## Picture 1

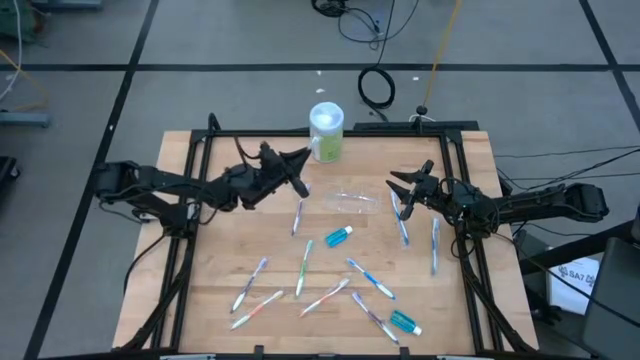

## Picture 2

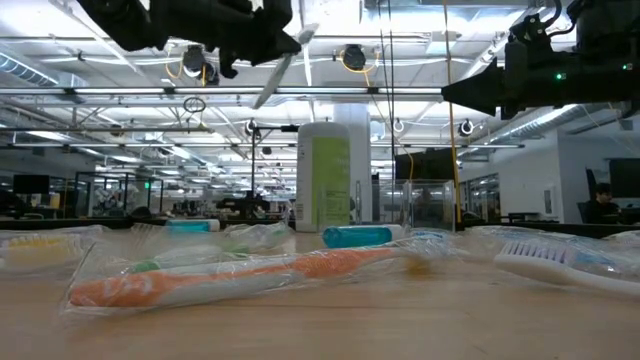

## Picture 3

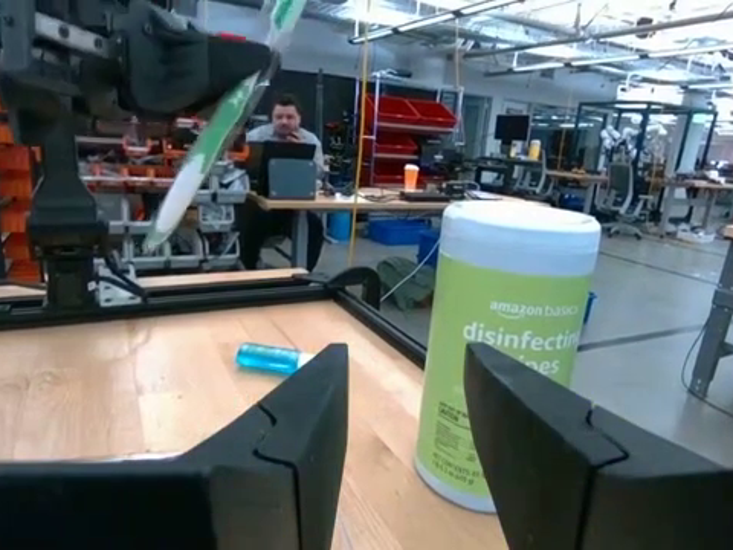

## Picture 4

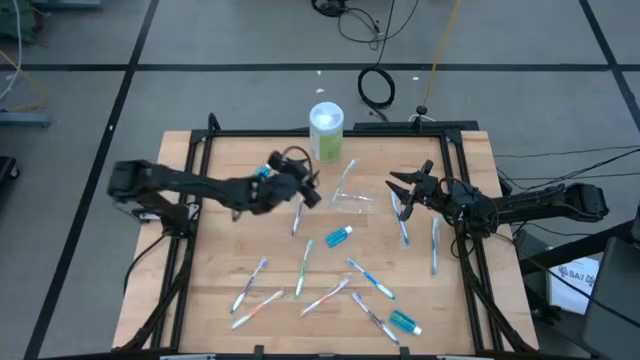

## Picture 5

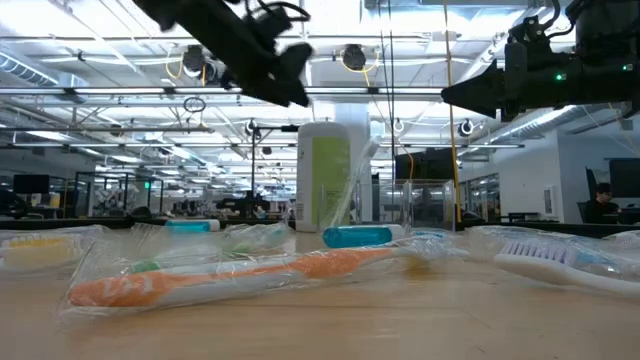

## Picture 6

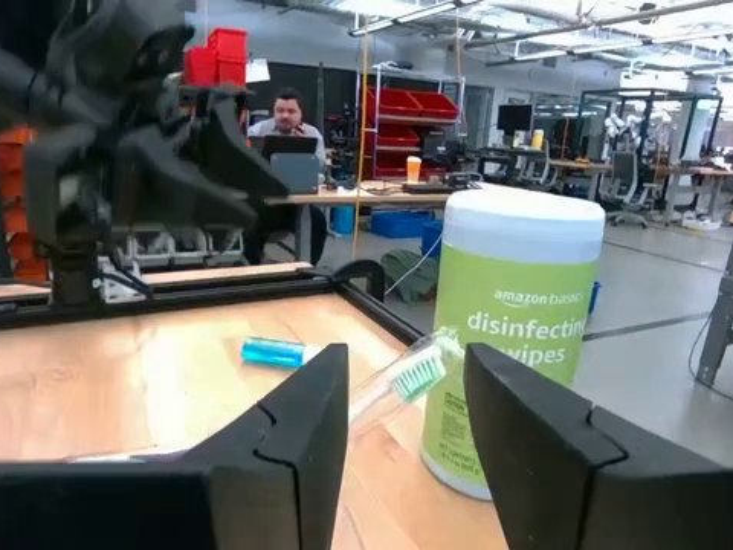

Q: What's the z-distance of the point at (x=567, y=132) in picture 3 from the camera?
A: 5.65 metres
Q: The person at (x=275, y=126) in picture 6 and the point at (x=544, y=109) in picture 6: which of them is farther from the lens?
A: the point at (x=544, y=109) in picture 6
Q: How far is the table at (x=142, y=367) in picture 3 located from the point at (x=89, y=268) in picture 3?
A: 0.19 metres
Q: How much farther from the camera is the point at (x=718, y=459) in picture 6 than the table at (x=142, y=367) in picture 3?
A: 1.34 metres
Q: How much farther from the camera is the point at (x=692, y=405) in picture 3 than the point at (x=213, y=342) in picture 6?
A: 1.74 metres
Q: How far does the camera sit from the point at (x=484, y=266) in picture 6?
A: 0.31 metres
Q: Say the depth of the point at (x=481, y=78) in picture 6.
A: 5.62 metres
